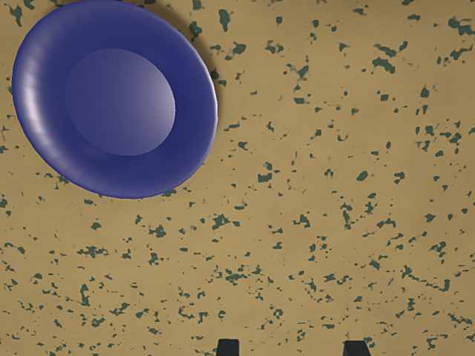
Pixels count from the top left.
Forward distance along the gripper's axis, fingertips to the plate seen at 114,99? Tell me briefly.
That'd be 20.4 cm.
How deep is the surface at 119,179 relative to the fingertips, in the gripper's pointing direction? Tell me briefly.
Still 19.6 cm.
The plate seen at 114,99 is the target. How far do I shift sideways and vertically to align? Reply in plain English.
10.9 cm to the left and 0.9 cm up, then it's aligned.
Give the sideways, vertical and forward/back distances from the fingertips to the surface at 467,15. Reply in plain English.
12.5 cm to the right, 6.5 cm up and 20.6 cm forward in the hand's frame.
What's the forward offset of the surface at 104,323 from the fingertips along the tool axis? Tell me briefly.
Still 20.9 cm.
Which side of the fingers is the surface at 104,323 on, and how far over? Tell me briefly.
It comes to 15.3 cm to the left.
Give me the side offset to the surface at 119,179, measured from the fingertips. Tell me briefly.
11.2 cm to the left.
